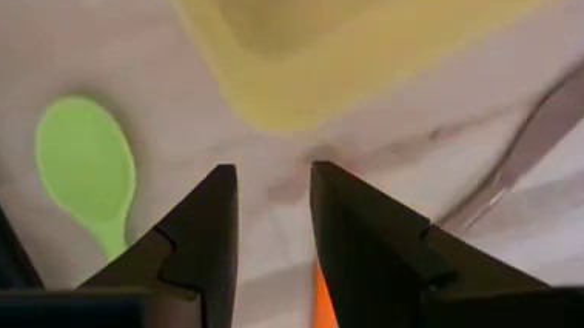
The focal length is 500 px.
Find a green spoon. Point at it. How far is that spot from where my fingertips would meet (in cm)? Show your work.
Where the fingertips would meet: pixel (269, 180), depth ~ 11.0 cm
Green spoon: pixel (85, 162), depth ~ 23.9 cm
Forward = object depth - fingertip depth = 23.9 - 11.0 = 12.9 cm
Right of the fingertips ~ -7.6 cm
Down from the fingertips ~ 1.4 cm
Straight-line distance = sqrt(forward**2 + right**2 + down**2) = sqrt(12.9**2 + (-7.6)**2 + 1.4**2) = 15.0 cm
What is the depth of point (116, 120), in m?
0.24
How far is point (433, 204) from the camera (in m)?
0.24
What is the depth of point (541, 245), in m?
0.25
